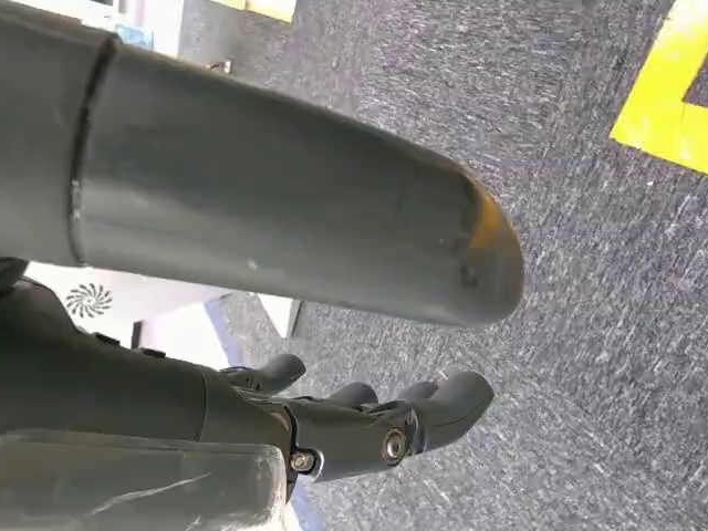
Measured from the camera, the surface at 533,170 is 63 cm away.
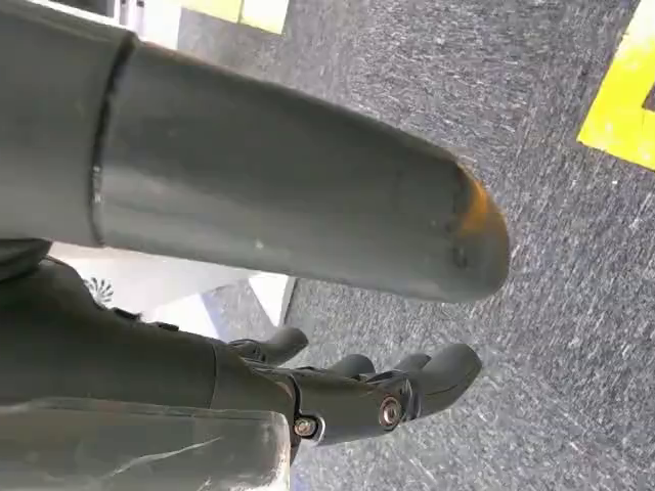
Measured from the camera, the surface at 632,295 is 48 cm away.
